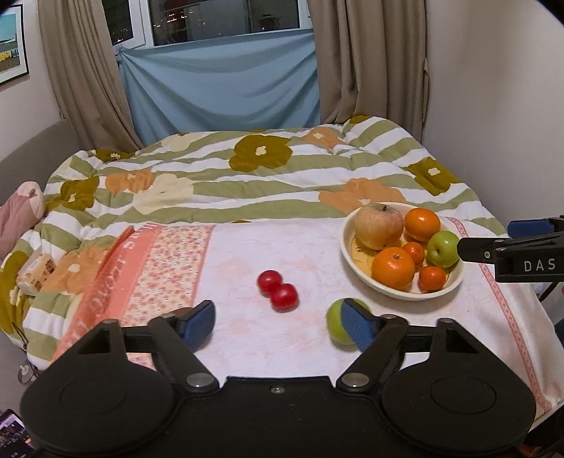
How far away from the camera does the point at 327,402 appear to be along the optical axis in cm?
5.3

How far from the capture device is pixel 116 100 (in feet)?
3.66

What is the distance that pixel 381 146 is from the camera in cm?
102.6

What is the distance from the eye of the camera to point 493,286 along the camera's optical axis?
0.30m

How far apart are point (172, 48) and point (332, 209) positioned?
50.97 inches

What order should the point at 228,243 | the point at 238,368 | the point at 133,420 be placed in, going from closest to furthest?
the point at 133,420 < the point at 238,368 < the point at 228,243

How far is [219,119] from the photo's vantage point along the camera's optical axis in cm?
140.1

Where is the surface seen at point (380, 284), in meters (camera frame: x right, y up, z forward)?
(0.122, -0.046, 0.293)

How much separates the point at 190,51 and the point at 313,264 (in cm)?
143.8

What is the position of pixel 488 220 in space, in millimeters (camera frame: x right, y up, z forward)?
(640, 75, 608)

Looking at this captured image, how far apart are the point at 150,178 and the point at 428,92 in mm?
1473

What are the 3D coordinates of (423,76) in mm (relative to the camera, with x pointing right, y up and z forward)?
(786, 910, 1033)

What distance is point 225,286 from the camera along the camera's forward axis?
35.5cm

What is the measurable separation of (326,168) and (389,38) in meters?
0.89

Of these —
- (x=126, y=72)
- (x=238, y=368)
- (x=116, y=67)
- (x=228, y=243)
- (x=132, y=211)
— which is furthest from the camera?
(x=126, y=72)

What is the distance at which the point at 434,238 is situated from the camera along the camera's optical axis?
0.32 metres

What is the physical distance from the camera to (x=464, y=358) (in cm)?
6.0

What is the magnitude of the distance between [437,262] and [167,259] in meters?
0.41

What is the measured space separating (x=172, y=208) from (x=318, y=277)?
651 mm

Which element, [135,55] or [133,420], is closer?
[133,420]

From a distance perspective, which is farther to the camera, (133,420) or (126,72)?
(126,72)

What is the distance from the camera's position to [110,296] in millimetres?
342

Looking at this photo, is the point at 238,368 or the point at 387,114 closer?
the point at 238,368
